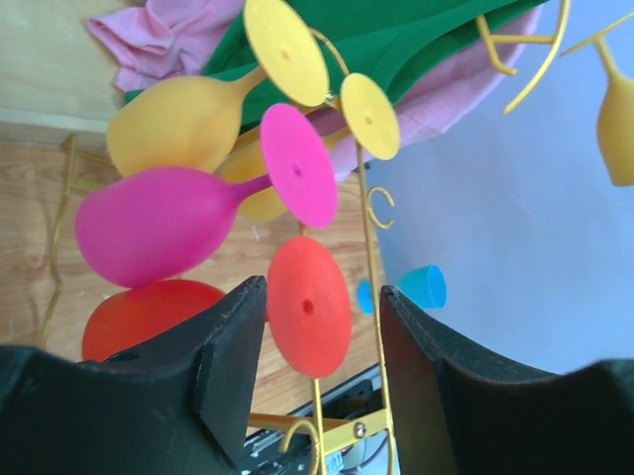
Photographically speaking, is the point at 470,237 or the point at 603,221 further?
the point at 470,237

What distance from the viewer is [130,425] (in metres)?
0.053

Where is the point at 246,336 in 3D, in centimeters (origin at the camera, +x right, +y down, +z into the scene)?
(-2.3, 2.8, 11.3)

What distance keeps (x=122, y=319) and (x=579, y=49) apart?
2.788 ft

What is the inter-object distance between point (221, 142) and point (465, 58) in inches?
10.91

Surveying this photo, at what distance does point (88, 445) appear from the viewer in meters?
0.044

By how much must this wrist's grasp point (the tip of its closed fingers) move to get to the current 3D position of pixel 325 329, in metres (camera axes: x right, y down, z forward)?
(0.002, 0.030, 0.064)

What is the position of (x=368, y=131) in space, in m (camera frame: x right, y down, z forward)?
(0.036, -0.088, 0.311)

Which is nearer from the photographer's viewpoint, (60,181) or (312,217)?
(312,217)

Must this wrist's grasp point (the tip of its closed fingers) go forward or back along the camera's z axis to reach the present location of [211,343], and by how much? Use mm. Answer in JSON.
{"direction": "back", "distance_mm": 66}

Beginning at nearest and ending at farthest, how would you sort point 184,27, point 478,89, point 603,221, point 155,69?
point 478,89 < point 155,69 < point 184,27 < point 603,221

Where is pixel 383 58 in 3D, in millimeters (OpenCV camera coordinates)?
(63, -188, 396)

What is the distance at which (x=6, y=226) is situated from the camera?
389 mm

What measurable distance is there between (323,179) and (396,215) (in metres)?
0.735

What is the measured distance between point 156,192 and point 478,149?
0.747m

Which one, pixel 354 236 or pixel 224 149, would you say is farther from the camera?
pixel 354 236

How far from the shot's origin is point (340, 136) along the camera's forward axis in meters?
0.336

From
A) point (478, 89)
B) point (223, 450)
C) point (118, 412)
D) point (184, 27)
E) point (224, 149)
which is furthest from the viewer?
point (184, 27)

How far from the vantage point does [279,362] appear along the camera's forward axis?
62.3cm

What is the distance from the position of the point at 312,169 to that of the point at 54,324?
34.7cm

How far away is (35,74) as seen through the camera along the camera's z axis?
434mm

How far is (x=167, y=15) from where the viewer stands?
0.553 m

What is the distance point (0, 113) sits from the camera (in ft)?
1.188

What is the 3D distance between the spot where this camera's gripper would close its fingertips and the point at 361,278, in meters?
0.706

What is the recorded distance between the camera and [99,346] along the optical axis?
24.7 centimetres

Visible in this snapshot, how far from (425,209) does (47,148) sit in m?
0.730

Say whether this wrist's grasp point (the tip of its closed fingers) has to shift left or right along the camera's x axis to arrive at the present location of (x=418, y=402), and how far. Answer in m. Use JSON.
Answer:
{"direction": "right", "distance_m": 0.022}
